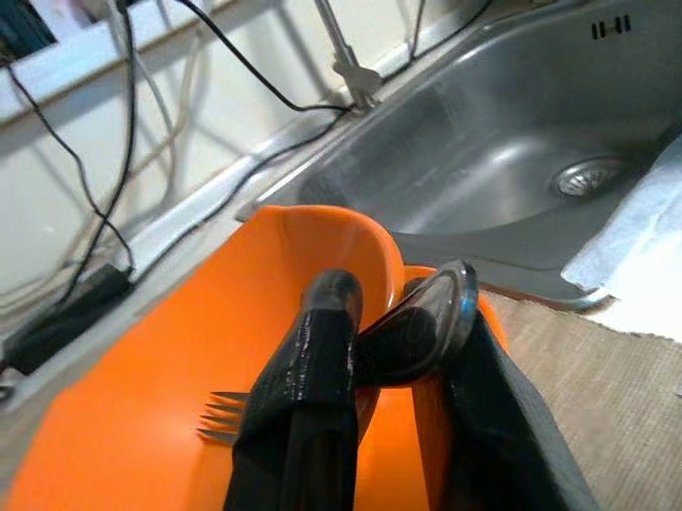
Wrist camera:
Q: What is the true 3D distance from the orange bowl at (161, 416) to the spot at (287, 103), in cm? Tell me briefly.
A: I'd say 47.2 centimetres.
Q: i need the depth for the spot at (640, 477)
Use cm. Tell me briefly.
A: Roughly 12.8 centimetres from the viewpoint.
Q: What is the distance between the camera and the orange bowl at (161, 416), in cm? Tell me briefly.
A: Somewhere near 23.0 centimetres.
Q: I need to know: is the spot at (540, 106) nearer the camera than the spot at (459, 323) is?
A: No.
